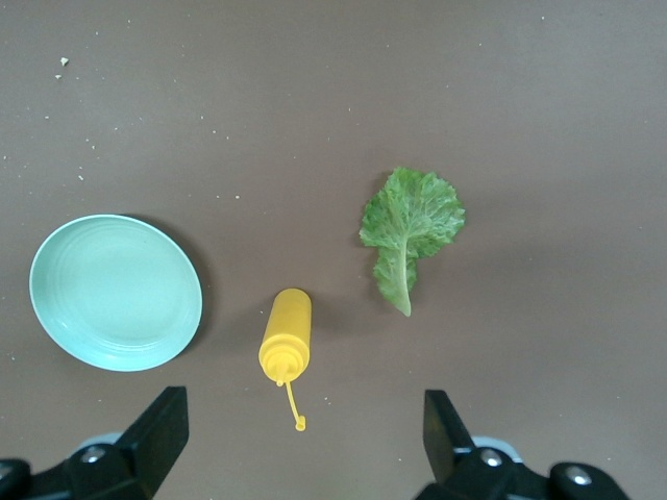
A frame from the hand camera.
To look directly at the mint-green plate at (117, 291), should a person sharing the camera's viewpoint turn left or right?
left

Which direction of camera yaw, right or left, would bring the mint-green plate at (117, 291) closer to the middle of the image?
left

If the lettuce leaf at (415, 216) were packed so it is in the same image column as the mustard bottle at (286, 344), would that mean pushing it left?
yes

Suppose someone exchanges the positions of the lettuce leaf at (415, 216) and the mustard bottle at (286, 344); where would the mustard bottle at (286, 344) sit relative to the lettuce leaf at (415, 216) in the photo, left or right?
right

